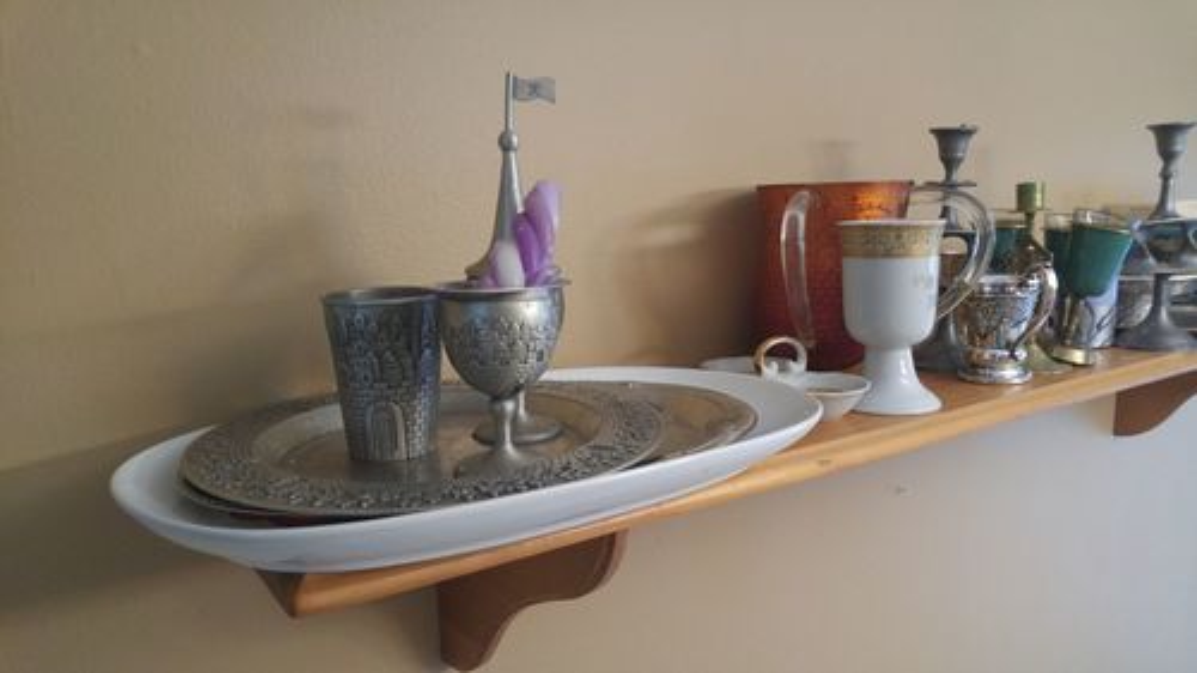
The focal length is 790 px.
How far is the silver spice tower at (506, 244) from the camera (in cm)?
42.7
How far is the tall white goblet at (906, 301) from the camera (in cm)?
52.9
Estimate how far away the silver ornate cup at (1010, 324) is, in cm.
61.5
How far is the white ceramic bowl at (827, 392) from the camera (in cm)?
52.8
